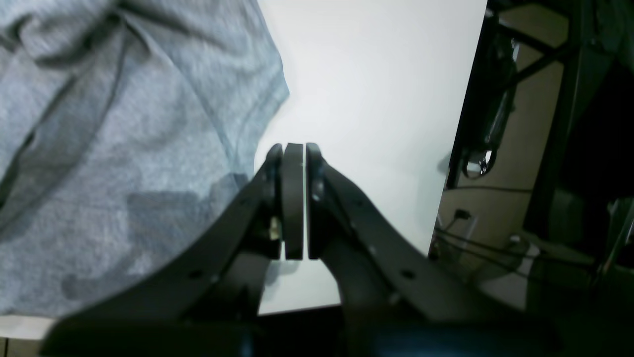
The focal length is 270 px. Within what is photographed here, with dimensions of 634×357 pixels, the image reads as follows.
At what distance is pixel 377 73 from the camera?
0.275 metres

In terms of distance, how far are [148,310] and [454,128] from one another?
37.4 centimetres

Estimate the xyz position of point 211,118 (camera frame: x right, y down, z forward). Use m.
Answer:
(-0.081, -0.046, 0.208)

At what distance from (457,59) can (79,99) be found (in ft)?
1.209

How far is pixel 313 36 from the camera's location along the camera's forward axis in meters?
0.236

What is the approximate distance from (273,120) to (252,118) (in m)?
0.018

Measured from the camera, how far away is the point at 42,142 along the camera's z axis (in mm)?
164

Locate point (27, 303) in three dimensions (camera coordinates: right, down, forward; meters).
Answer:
(-0.193, 0.083, 0.177)

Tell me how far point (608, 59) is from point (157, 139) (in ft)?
1.639

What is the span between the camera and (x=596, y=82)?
12.69 inches

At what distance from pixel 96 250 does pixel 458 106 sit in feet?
1.297

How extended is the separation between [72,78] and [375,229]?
8.14 inches

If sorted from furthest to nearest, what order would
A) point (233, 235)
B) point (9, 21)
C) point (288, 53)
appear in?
point (288, 53), point (9, 21), point (233, 235)

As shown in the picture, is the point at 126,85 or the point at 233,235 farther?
the point at 126,85

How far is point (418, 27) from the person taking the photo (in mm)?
289

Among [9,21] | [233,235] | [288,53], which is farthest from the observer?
[288,53]

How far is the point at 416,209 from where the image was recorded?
341mm

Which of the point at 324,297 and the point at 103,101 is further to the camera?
the point at 324,297

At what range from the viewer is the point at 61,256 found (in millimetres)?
181

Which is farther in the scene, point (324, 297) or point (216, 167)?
point (324, 297)

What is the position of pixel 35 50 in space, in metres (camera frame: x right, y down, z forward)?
(-0.165, -0.075, 0.156)

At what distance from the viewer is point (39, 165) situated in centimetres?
16.5

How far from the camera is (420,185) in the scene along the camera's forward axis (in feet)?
1.105
